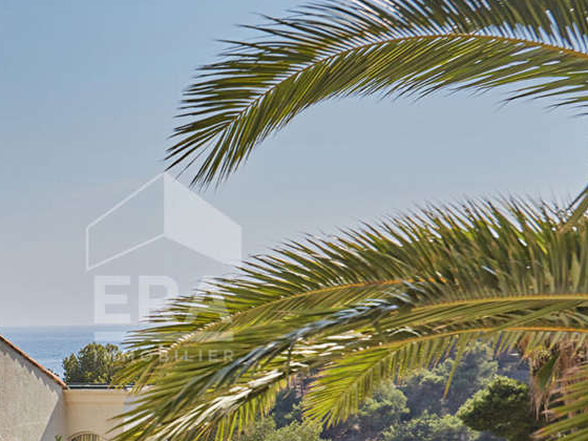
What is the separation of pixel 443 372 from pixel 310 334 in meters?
60.8

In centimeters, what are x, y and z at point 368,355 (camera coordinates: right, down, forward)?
(48, 90, 633)

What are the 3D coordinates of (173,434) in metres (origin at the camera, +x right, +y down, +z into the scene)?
(-0.62, 1.11, 4.80)

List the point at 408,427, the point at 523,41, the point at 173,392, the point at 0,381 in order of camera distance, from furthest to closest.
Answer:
the point at 408,427, the point at 0,381, the point at 523,41, the point at 173,392

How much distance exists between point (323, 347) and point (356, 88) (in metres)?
1.57

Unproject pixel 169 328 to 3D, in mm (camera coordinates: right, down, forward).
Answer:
(-729, 632, 5470)

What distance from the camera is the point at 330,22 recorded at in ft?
17.8

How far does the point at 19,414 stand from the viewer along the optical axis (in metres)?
17.2

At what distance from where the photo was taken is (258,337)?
4658mm

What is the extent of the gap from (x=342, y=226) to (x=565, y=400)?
76.7 inches

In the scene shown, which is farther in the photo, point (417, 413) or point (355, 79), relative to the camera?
point (417, 413)

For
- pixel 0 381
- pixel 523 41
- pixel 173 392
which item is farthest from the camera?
pixel 0 381

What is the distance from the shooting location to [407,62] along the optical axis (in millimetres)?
5579

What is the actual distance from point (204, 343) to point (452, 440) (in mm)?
54640

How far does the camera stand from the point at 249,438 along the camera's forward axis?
27568mm

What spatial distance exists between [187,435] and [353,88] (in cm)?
225

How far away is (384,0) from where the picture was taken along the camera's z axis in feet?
18.0

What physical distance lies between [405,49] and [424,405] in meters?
59.0

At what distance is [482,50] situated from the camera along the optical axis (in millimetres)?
5477

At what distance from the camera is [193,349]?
5.28 metres

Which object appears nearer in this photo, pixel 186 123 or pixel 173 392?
pixel 173 392

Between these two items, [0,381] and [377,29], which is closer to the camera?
[377,29]

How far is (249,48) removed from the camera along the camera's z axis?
17.9 feet
